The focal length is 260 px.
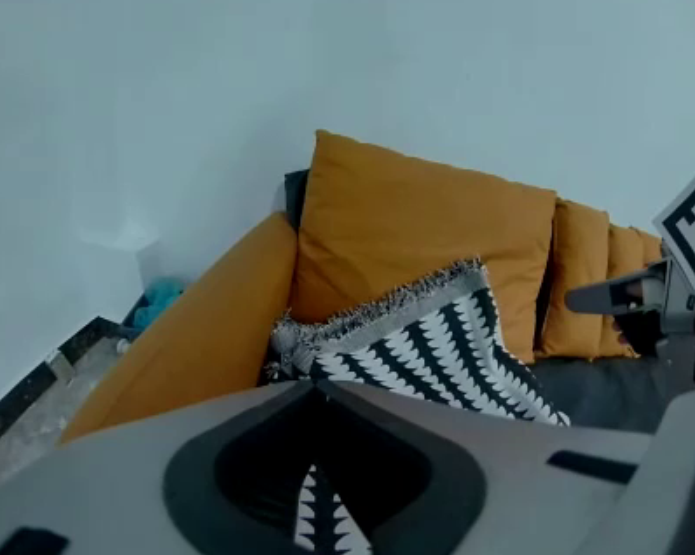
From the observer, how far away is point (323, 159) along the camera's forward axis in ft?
1.51

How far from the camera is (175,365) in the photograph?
18.9 cm

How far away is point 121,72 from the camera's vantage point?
1.413ft

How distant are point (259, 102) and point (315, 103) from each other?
0.13m

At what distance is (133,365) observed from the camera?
16.7cm

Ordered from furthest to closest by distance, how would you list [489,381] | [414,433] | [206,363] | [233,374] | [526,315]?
[526,315] → [489,381] → [233,374] → [206,363] → [414,433]

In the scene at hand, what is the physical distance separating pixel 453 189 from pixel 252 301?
388 mm

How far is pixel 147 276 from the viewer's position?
64.7cm

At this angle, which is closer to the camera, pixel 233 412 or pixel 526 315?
pixel 233 412

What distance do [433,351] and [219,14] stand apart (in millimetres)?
858

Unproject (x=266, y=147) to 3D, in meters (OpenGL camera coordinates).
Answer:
(-0.189, 0.311, -0.563)

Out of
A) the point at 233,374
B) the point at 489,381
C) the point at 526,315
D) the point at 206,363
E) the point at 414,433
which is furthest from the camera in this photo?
the point at 526,315

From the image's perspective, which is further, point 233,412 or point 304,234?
point 304,234

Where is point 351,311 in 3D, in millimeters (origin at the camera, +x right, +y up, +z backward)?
(8, -57, -443)

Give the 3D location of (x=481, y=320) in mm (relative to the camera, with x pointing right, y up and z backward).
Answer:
(221, -73, -422)

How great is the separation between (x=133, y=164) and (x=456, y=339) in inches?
35.35

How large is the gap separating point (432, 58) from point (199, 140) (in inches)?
23.29

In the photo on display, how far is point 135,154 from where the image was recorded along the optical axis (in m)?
0.55

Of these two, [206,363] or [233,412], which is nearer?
[233,412]

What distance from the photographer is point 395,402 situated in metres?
0.09

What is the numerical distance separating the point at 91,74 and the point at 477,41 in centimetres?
102.9

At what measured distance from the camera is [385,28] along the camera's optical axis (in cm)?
44.1

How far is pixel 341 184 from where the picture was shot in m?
0.45
